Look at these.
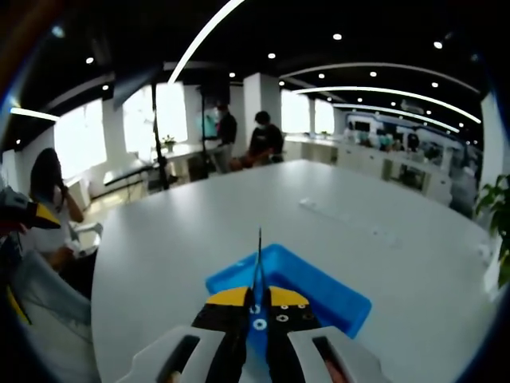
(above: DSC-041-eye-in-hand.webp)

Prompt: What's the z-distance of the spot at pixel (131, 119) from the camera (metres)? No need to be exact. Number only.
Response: 2.8

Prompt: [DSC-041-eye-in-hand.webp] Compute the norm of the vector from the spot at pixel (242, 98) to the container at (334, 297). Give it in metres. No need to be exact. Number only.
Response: 5.1

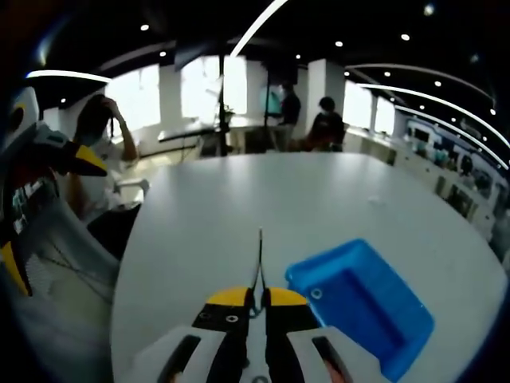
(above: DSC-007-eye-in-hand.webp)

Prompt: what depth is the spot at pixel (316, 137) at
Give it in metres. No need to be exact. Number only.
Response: 2.0

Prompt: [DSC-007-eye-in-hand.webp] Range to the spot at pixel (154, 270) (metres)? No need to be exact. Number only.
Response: 0.2

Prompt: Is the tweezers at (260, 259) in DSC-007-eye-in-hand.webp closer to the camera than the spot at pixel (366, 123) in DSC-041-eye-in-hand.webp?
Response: yes

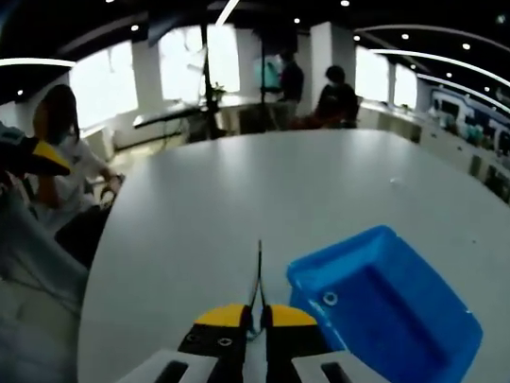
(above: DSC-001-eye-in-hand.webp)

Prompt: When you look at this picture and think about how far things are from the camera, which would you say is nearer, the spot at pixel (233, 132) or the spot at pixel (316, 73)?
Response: spot at pixel (233, 132)

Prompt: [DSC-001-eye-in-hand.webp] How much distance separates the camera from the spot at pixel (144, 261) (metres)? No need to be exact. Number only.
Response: 0.2

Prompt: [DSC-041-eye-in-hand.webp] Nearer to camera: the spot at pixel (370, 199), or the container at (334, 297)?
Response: container at (334, 297)

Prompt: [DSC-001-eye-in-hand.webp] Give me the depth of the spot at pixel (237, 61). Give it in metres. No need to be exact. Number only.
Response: 3.7

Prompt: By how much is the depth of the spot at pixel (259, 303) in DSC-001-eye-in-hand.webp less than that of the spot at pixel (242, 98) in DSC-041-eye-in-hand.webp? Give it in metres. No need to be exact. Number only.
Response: 4.0

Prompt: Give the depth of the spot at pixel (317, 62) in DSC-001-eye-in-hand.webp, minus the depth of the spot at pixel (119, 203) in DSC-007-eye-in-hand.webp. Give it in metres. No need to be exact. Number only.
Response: 2.6

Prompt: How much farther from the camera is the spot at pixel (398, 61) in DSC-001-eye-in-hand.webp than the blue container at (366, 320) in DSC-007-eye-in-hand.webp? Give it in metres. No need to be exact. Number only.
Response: 3.6

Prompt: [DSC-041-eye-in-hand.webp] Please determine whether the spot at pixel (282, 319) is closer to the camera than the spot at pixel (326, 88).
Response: yes

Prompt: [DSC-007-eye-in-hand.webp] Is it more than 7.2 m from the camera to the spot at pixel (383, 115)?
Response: no

